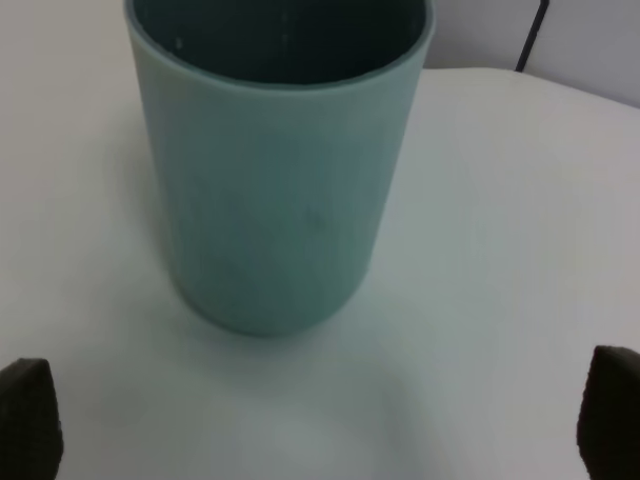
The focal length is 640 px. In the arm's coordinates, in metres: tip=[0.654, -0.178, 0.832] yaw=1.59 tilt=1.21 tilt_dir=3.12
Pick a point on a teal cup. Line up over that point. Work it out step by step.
Teal cup: at (278, 168)
Going straight down, the gripper lands: below the picture
Offset right in the picture ≈ -0.009 m
Offset up in the picture ≈ 0.053 m
Picture right, in the arm's axes = (cos(yaw), sin(yaw)) = (cos(1.59), sin(1.59)) = (-0.019, 1.000)
Picture up, in the arm's axes = (-sin(yaw), cos(yaw)) = (-1.000, -0.019)
Move = offset right × picture right + offset up × picture up = -0.009 × (-0.019, 1.000) + 0.053 × (-1.000, -0.019) = (-0.053, -0.010) m
Goal = tip + move = (0.654, -0.178) + (-0.053, -0.010) = (0.601, -0.188) m
Length of the move = √((-0.053)² + (-0.010)²) = 0.054 m
Already lined up (within 0.02 m)? 0.054 ≥ 0.02, so no
